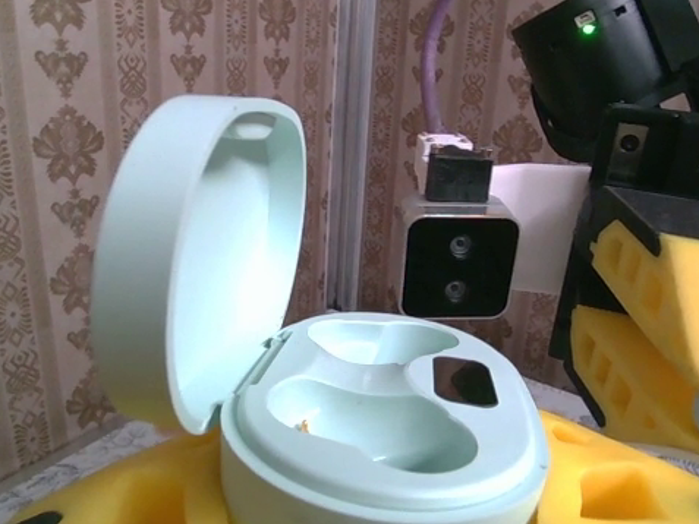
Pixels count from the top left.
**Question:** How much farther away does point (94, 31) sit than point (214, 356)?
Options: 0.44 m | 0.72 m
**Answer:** 0.44 m

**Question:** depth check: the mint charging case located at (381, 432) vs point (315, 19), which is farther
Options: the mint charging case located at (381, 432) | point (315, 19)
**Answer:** point (315, 19)

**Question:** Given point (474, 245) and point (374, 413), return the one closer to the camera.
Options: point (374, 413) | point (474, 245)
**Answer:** point (374, 413)

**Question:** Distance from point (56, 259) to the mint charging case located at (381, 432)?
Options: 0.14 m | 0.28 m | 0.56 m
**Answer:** 0.56 m

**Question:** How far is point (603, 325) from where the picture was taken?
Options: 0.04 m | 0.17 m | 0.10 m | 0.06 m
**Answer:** 0.17 m

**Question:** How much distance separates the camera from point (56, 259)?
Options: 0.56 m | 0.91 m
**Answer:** 0.56 m

